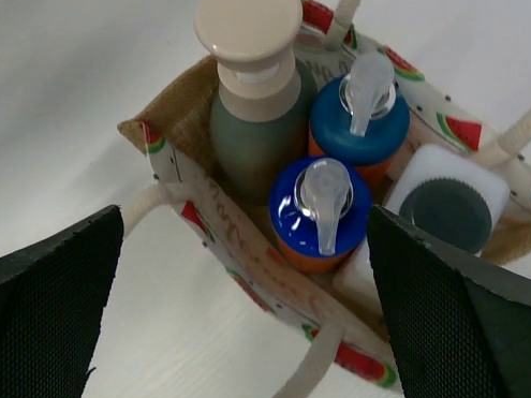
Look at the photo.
### Is the arm lined up on the blue-capped orange bottle at (358,116), give or take 1 in? Yes or no?
no

### The white bottle at (450,196) sideways from the fingers: how far?
3.4 in to the right

### How far ahead of the fingertips, in the direction they point, is the white bottle at (450,196)?
roughly 0.8 in

### Along the approach vector, what's the offset from the TCP to the blue-capped orange bottle at (358,116)?
roughly 2.3 in

